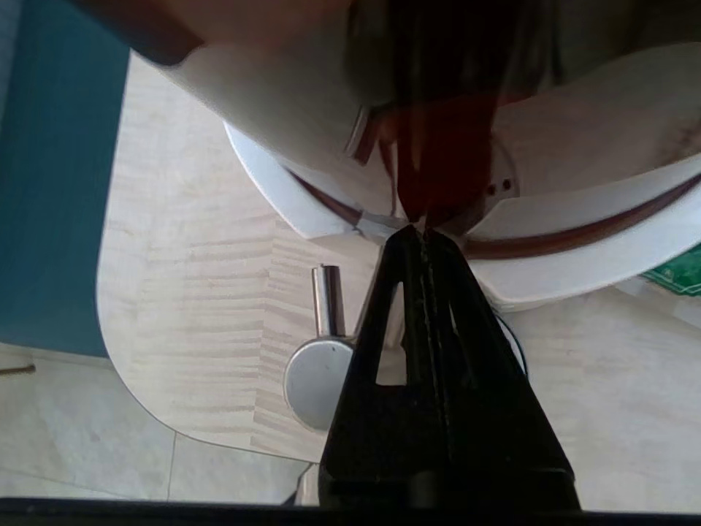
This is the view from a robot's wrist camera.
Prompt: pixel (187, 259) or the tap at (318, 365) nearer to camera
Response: the tap at (318, 365)

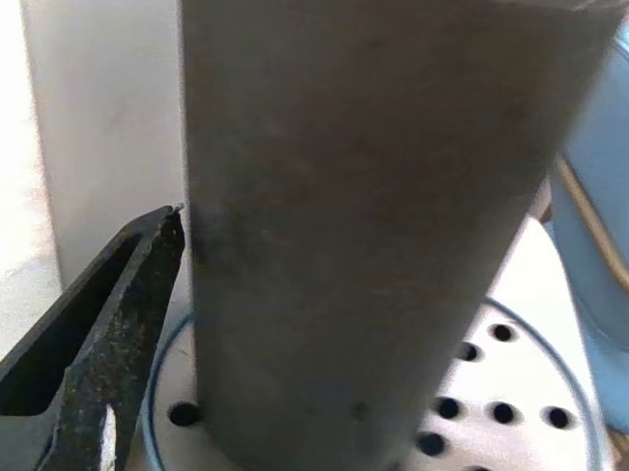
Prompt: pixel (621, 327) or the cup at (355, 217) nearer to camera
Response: the cup at (355, 217)

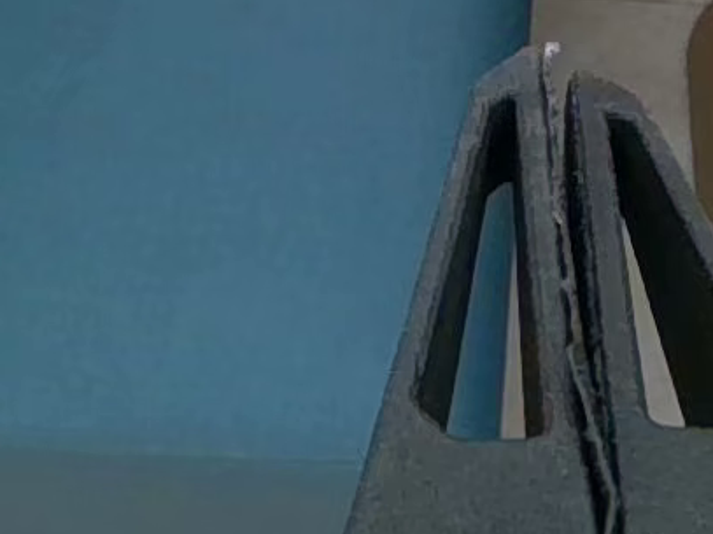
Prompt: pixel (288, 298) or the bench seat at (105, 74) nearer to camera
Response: pixel (288, 298)

